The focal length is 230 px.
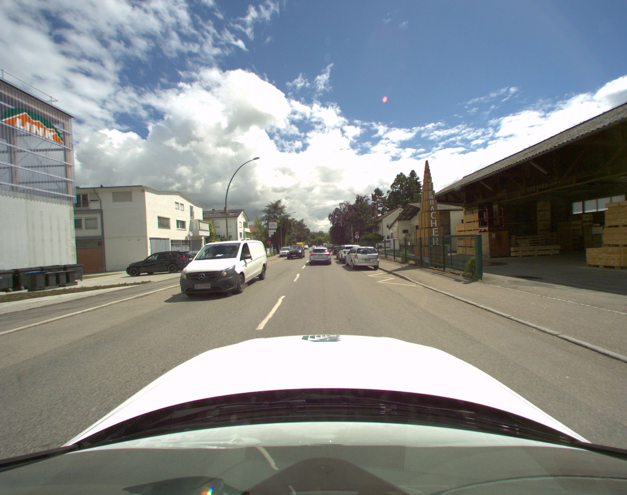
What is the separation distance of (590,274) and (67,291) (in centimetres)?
2222

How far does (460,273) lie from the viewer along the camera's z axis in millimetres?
10151

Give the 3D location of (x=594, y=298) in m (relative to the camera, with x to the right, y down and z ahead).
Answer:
(6.62, 1.24, 5.61)

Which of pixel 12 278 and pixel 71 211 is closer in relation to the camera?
pixel 12 278

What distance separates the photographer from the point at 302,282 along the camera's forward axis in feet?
31.9

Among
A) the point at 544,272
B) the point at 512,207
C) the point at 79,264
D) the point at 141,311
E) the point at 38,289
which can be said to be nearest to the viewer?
the point at 141,311

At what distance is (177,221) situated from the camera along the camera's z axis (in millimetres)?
34364

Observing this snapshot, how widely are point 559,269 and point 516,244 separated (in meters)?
11.2

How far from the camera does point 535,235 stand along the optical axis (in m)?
20.8

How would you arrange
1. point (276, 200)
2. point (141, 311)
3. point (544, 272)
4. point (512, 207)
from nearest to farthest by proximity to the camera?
point (141, 311) → point (544, 272) → point (512, 207) → point (276, 200)

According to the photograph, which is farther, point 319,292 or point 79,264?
point 79,264

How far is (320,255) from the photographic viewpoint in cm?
1833

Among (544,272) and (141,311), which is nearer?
(141,311)

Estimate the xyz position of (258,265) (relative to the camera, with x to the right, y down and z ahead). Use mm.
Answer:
(-2594, 819, 10337)

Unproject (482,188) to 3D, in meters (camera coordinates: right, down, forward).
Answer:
(14.18, -4.86, 20.23)

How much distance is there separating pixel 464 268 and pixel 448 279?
1.35 m

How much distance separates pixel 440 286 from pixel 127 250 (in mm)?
32982

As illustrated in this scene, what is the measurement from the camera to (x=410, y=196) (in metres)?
69.2

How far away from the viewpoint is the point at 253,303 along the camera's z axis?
6416mm

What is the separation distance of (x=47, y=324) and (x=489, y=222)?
2319 cm

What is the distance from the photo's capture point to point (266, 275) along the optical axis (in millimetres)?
11703

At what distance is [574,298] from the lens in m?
5.75

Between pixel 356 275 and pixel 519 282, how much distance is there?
644cm
